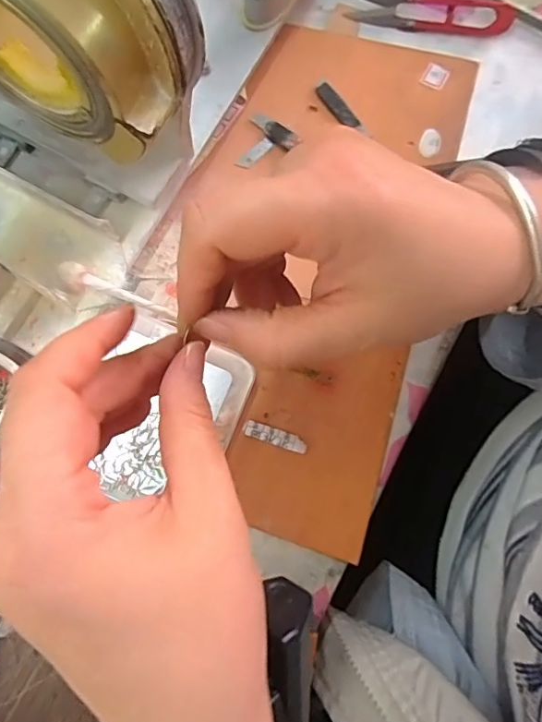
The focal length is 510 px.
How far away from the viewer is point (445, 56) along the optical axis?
351 millimetres

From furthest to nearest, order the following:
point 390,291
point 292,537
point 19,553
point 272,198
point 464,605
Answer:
point 464,605 > point 292,537 > point 390,291 > point 272,198 > point 19,553

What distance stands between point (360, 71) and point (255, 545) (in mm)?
306

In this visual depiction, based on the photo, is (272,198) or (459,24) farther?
(459,24)

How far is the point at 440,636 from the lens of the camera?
325 mm

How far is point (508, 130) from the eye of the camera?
1.142ft

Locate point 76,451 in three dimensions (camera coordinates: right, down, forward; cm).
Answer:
(-5.2, 2.4, 13.0)

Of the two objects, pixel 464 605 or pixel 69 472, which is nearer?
pixel 69 472

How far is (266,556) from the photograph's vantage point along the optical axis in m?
0.292

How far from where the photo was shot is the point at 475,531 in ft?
1.152

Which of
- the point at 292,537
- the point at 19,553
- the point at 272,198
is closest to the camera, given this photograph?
the point at 19,553

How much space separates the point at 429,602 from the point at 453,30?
0.371 meters

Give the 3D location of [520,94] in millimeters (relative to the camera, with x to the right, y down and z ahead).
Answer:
(155, -173, 352)

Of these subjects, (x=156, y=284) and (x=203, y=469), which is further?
(x=156, y=284)

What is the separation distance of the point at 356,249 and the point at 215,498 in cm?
8.5

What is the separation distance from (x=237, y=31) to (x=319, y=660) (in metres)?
0.390

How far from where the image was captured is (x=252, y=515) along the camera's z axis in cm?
29.6

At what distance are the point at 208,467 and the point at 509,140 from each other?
0.306 m

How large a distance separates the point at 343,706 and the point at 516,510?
13.9 centimetres

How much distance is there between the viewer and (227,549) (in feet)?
0.499

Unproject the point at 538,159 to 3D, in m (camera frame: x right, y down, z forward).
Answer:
(0.099, -0.078, 0.211)

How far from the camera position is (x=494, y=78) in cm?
35.2

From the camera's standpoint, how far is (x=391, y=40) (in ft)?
1.157
